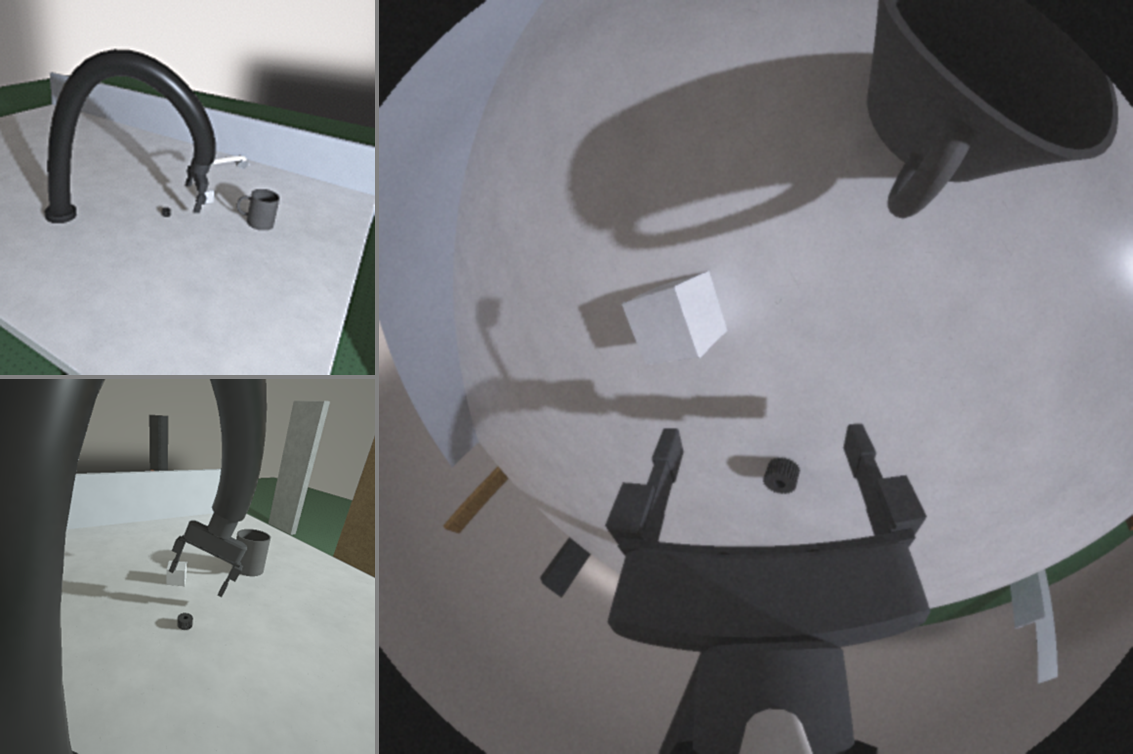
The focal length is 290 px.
What's the distance from my viewpoint to the gear at (782, 471)? Report lengths in inches. Format: JSON -> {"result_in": 9.0}
Which is farther from the spot the photo was taken from, the mug at (922, 118) or pixel (587, 101)? Format: JSON -> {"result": "pixel (587, 101)"}
Estimate the distance between the camera and the block at (675, 319). Report lengths in inches. Format: JSON -> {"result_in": 6.0}
What distance is pixel (616, 311) from the camera at? Report lengths in inches. Format: JSON -> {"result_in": 8.5}
closer one? pixel (470, 348) / pixel (766, 341)
Format: JSON -> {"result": "pixel (766, 341)"}
does pixel (746, 278) sit closer to the lens than pixel (604, 457) does
Format: JSON -> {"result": true}
Distance from the mug at (922, 118) to the gear at (782, 471)? Report lengths in inches. Format: JSON -> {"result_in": 9.5}
Please tell me the depth of pixel (757, 294) as seen from the camera. Report lengths in inches. Format: JSON -> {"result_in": 7.0}
